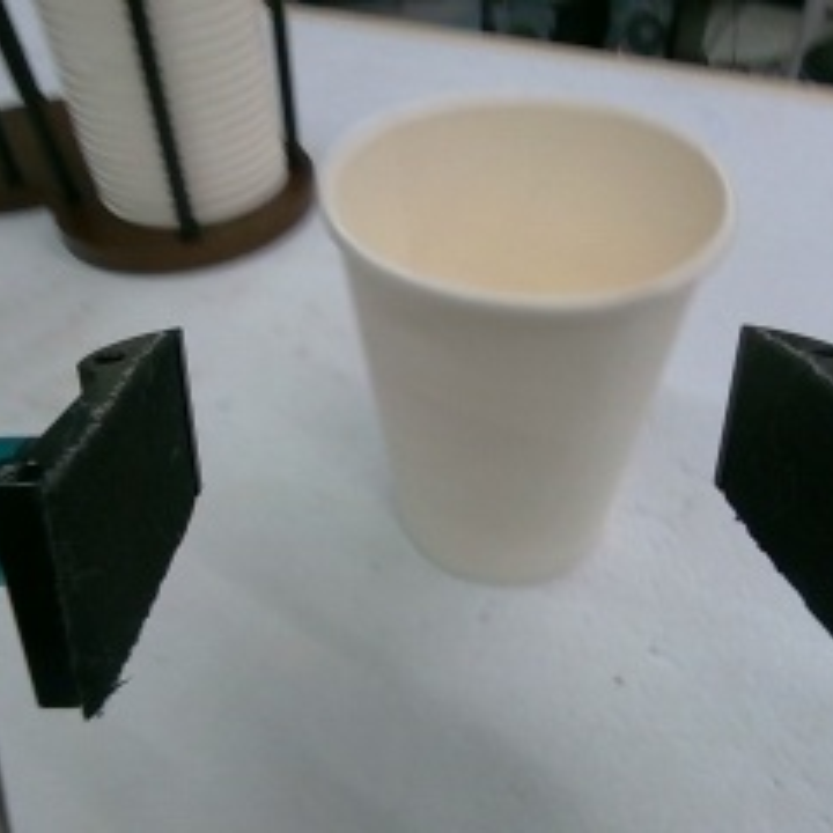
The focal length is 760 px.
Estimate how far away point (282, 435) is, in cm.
21.8
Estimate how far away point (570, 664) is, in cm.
16.3
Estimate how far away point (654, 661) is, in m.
0.163
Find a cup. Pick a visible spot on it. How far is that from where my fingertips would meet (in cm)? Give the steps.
Where the fingertips would meet: at (458, 459), depth ≈ 11.2 cm
Cup: at (529, 213), depth ≈ 17.3 cm
Forward = object depth - fingertip depth = 17.3 - 11.2 = 6.1 cm
Right of the fingertips ≈ 2.1 cm
Down from the fingertips ≈ -5.3 cm
Total distance = sqrt(forward^2 + right^2 + down^2) = sqrt(6.1^2 + 2.1^2 + (-5.3)^2) = 8.3 cm
